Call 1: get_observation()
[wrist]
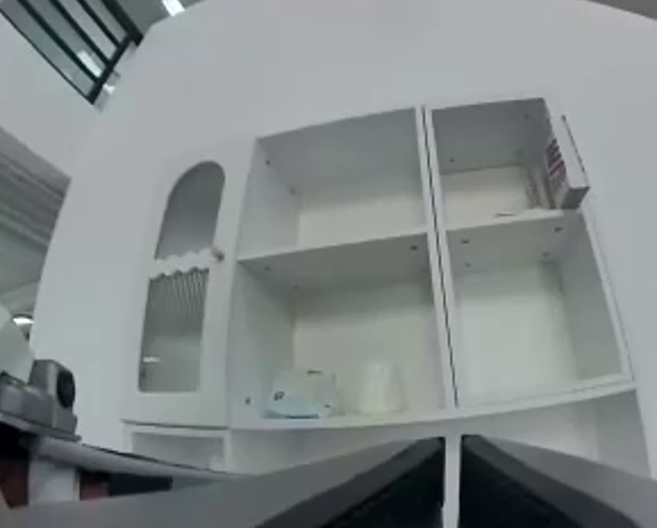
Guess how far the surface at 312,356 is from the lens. Roughly 852 mm.
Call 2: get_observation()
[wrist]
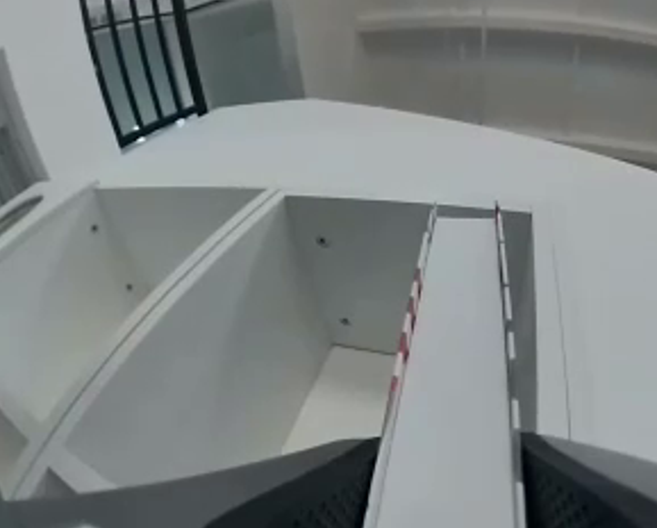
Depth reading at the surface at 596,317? The surface at 596,317 sits about 396 mm away.
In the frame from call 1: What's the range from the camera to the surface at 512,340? Approximately 671 mm.
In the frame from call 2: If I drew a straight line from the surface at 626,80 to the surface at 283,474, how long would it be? It's about 3647 mm.
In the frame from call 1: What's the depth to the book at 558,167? Approximately 505 mm.
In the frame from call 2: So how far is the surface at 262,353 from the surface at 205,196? Best guess: 216 mm.
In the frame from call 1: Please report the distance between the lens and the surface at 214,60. Looks like 1564 mm.
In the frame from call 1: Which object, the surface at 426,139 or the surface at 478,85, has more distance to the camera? The surface at 478,85 is deeper.
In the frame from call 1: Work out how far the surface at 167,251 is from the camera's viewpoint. Roughly 828 mm.
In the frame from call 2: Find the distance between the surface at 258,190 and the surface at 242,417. 247 mm or so.
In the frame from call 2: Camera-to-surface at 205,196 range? Somewhere near 463 mm.
